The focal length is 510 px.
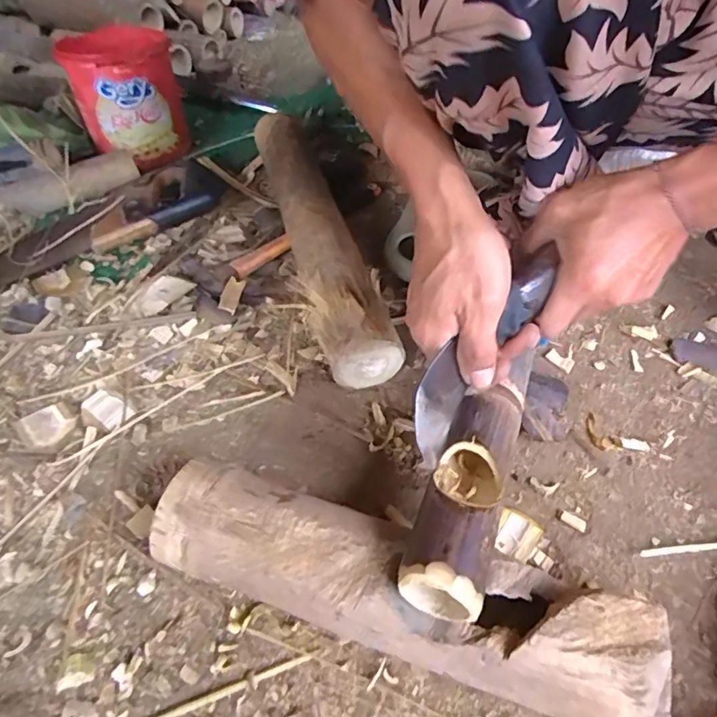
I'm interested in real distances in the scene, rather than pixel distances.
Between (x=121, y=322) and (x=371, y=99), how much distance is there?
32.6 centimetres

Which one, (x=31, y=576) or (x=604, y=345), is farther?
(x=604, y=345)

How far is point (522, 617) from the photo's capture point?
12.44 inches

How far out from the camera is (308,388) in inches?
18.54

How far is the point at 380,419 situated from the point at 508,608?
17.2 cm

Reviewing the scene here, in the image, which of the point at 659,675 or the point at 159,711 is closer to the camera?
the point at 659,675

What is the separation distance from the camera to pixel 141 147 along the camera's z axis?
0.707 m

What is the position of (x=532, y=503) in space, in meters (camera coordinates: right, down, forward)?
(0.132, 0.106, 0.389)

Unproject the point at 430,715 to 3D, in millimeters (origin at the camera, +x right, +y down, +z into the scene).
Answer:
(43, 203, 316)

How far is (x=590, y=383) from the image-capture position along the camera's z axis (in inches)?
17.93

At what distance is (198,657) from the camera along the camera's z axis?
342 mm

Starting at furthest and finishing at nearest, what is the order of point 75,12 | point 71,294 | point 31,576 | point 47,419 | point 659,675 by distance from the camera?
1. point 75,12
2. point 71,294
3. point 47,419
4. point 31,576
5. point 659,675

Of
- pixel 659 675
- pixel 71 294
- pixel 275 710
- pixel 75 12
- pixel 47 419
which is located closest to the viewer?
pixel 659 675

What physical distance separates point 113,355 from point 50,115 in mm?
520

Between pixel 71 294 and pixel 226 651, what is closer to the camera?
pixel 226 651

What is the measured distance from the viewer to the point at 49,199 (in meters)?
0.637

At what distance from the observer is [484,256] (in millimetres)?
283

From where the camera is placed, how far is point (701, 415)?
429mm

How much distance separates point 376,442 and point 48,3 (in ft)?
3.909

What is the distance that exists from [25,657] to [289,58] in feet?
3.394

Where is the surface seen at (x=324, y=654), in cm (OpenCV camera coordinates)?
(-2.0, 17.8, 33.6)

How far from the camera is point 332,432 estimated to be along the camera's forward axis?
1.446ft

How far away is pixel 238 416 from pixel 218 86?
2.154 ft
